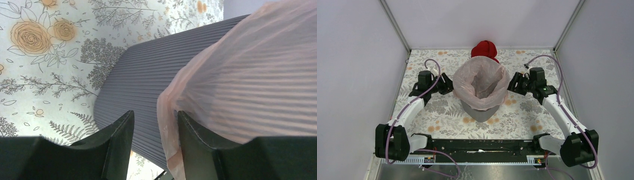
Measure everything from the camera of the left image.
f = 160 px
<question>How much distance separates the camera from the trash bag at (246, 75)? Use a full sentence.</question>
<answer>The depth of the trash bag at (246, 75) is 11.9 cm.</answer>
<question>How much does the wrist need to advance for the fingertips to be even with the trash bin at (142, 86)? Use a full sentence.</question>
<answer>The forward offset of the trash bin at (142, 86) from the gripper's fingertips along the gripper's pointing direction is 5.5 cm.</answer>
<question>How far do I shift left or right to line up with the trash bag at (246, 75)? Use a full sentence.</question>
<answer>Compared with the fingertips, the trash bag at (246, 75) sits off to the side by 6.7 cm to the right.</answer>
